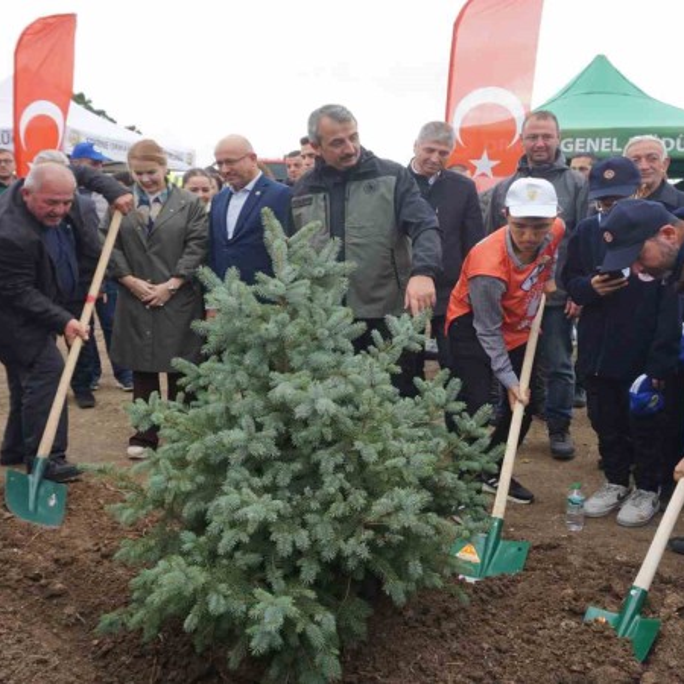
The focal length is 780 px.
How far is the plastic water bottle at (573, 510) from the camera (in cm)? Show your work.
Edge pixels: (576, 483), (573, 532)
True size ≈ 27.3 cm
Size in the image = √((576 - 573)² + (532 - 483)²) = 49 px
Depth = focal length × true size / size in the image = 780 × 27.3 / 49 = 434.6 cm
